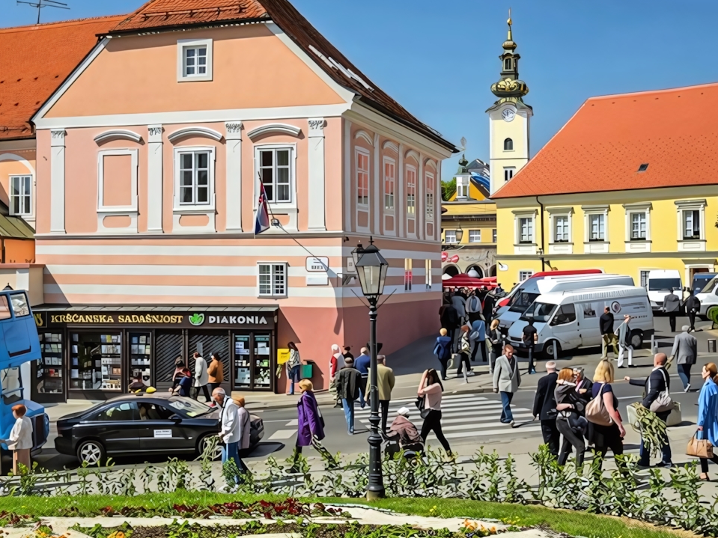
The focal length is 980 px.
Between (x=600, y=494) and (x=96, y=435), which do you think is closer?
(x=600, y=494)

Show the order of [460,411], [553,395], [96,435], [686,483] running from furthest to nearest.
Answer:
[460,411] → [96,435] → [553,395] → [686,483]

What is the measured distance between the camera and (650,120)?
5998 centimetres

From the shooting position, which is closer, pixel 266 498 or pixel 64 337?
pixel 266 498

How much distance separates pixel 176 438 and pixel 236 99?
13.7 m

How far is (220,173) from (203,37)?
14.3 ft

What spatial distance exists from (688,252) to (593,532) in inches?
1821

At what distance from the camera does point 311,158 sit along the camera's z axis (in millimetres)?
30115

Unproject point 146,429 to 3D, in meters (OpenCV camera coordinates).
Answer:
(-4.40, 3.33, 20.21)

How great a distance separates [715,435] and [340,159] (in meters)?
16.4

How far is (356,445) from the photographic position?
20.3 metres

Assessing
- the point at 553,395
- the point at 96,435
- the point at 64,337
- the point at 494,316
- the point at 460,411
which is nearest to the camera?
the point at 553,395

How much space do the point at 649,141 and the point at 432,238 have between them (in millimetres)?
23961

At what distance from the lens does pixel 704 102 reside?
59.4 m

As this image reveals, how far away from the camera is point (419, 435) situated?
1760cm

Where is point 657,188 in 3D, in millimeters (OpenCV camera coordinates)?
(16750, -4501, 55511)

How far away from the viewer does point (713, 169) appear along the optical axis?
179 ft

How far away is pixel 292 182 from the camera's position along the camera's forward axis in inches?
1195

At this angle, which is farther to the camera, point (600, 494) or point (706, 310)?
point (706, 310)

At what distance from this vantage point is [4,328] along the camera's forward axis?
68.8 feet

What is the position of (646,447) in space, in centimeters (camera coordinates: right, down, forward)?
(464, 289, 1605)

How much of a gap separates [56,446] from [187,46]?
15.1 m

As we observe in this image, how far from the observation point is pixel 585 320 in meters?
32.4
